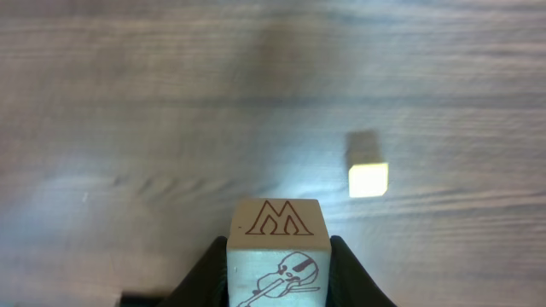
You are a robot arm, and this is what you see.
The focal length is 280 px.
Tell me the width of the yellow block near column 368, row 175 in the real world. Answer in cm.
about 3.2 centimeters
